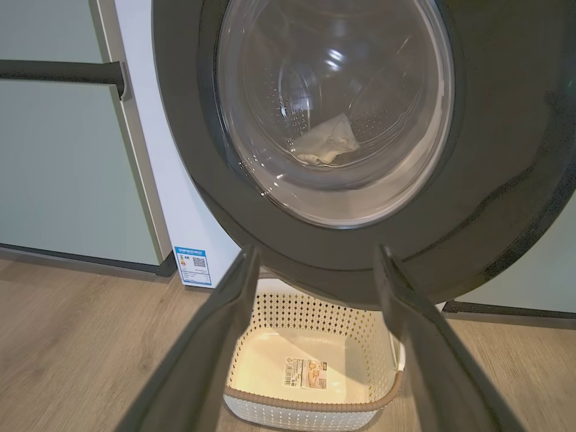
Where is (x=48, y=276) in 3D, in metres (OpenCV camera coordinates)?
(-0.604, 0.153, 0.788)

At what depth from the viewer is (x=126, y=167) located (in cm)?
53.9

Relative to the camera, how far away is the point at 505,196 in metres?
0.210

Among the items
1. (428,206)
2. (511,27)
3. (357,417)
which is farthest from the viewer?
(357,417)

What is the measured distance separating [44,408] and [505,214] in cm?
75.3

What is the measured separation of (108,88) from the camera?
1.501ft

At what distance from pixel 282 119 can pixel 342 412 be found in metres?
0.424

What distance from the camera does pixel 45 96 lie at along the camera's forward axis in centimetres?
48.6

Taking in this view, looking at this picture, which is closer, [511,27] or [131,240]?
[511,27]

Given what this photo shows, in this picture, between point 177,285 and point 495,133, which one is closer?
point 495,133

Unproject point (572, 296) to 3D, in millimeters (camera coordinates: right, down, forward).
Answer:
(584, 167, 538)

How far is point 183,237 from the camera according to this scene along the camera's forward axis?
618 millimetres

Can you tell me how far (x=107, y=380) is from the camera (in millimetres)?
575

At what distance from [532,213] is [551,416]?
1.836 feet

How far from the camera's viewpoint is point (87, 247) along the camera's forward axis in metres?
0.694

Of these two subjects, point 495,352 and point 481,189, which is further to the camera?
point 495,352

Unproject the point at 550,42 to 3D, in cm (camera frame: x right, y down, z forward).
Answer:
(16.0, -10.7, 15.7)

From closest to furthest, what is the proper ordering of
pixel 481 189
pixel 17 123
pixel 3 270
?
pixel 481 189
pixel 17 123
pixel 3 270

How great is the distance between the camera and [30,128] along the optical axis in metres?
0.527

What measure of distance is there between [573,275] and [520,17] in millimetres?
585

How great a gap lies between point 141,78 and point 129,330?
1.676 ft

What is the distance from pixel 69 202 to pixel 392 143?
24.61 inches

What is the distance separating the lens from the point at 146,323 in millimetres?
674
